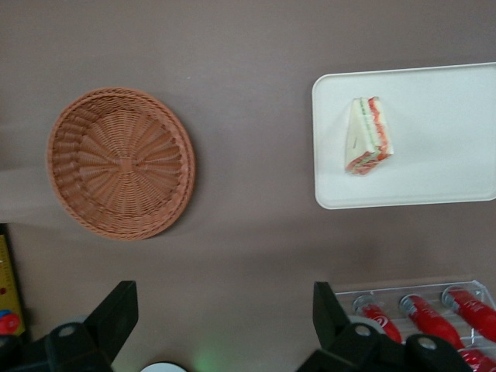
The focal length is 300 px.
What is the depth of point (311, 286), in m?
0.651
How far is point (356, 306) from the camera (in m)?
0.641
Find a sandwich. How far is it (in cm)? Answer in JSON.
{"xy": [367, 135], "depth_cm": 51.8}
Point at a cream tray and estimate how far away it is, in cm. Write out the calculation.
Pixel: (442, 132)
Edge pixels: (402, 69), (409, 205)
Span in the image = √((409 - 402)² + (205 - 69)²) = 136 px
True span ≈ 26.7 cm
Distance from the camera = focal length · true span / span in the image = 300 · 26.7 / 136 = 58.9 cm
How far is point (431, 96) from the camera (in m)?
0.578
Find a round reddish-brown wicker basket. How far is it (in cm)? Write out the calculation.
Pixel: (122, 163)
Edge pixels: (121, 88), (121, 239)
Span in the image = 239 - 88 = 151 px
True span ≈ 29.0 cm
Distance from the camera = focal length · true span / span in the image = 300 · 29.0 / 151 = 57.6 cm
